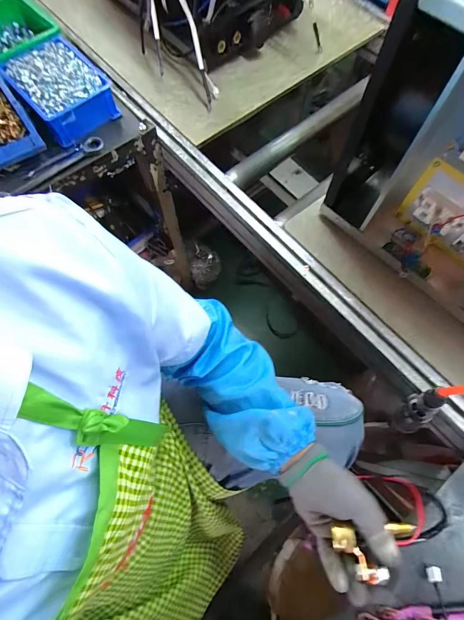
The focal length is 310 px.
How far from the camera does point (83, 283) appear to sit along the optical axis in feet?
0.718

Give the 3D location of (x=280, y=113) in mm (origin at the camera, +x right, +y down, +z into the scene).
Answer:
(147, -586, 959)

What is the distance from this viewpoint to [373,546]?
0.974 ft

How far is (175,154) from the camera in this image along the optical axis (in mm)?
673

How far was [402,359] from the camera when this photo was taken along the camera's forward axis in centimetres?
49.1

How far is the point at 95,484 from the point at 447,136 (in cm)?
56.1

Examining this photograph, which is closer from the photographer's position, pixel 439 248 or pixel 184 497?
pixel 184 497

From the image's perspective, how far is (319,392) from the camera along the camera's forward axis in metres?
0.443

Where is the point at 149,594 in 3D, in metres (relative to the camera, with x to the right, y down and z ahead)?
(-0.135, 0.467, 0.491)

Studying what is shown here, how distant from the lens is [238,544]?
0.586m

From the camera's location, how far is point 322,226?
0.610 m

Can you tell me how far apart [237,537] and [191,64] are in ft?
3.410

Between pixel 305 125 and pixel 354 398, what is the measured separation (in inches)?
23.22

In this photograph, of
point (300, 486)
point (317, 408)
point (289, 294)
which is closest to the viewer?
point (300, 486)

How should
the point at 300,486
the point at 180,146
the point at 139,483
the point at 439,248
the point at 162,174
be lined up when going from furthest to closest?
the point at 162,174 → the point at 180,146 → the point at 439,248 → the point at 300,486 → the point at 139,483

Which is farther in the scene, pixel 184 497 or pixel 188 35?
pixel 188 35

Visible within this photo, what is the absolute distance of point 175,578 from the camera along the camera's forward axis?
0.524 m

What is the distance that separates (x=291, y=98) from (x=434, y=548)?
107.9 centimetres

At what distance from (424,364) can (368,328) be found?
10.0cm

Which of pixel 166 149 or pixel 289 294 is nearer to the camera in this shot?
pixel 166 149

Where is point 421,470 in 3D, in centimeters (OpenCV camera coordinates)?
(30.5, 25.9, 48.2)

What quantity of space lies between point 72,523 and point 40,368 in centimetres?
12.6

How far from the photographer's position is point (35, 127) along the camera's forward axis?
0.616 meters
